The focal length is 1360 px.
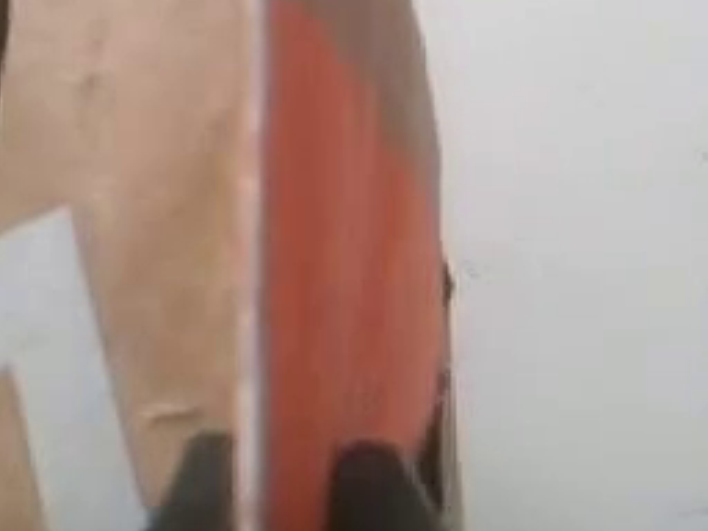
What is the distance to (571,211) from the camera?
19.19 inches

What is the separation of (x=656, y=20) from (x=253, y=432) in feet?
1.507

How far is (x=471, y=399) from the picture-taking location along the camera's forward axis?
0.451 m

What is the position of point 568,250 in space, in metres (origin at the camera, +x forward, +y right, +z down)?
(0.481, 0.075, -0.006)

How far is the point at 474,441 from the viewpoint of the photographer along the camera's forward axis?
44.6cm

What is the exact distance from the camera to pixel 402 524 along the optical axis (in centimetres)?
10.1

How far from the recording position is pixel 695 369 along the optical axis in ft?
1.539

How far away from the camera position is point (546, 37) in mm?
518

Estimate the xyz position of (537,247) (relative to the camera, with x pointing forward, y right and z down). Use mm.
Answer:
(479, 64, -6)

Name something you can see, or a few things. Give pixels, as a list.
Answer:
- pouch (142, 106)

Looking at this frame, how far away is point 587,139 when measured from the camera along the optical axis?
1.645ft

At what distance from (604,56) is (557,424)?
0.149 m

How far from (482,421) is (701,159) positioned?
136mm

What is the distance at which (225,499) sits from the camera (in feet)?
0.336

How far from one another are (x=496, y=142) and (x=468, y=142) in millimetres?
10
